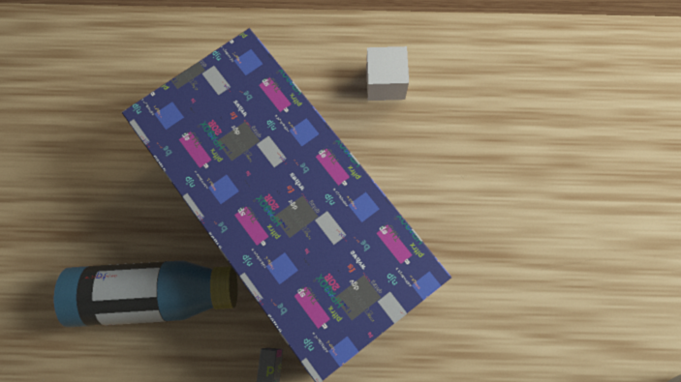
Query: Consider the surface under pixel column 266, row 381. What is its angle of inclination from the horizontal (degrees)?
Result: ~1 deg.
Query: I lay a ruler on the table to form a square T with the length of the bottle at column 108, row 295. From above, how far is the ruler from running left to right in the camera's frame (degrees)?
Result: ~89 deg.
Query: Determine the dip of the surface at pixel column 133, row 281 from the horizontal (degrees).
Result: ~15 deg.
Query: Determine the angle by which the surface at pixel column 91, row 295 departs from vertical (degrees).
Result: ~85 deg.
